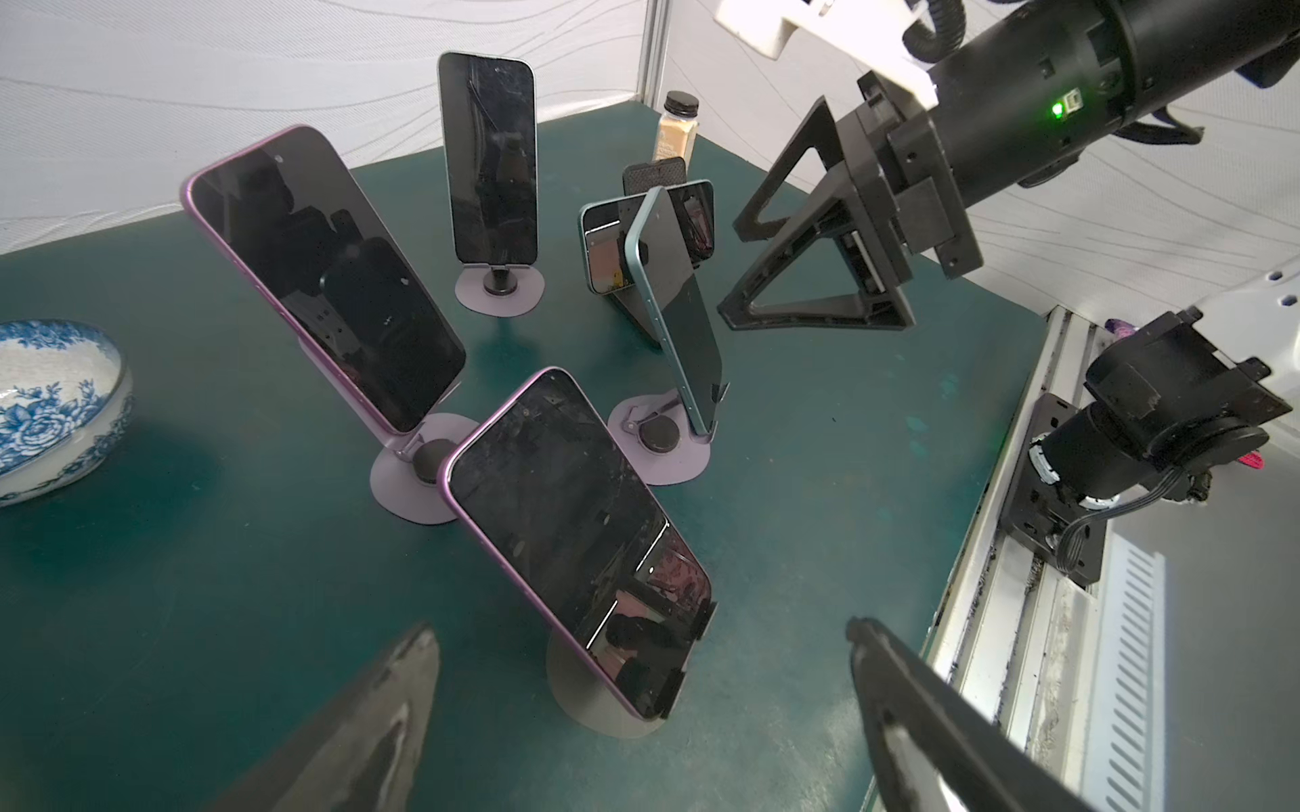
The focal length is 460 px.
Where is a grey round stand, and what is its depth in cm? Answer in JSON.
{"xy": [584, 697], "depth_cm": 25.5}
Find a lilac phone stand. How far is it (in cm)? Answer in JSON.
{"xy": [498, 291], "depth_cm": 44.5}
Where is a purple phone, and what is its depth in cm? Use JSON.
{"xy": [544, 486], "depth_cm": 18.4}
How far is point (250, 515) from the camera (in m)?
0.29
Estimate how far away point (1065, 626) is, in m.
0.32
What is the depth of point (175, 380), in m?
0.34
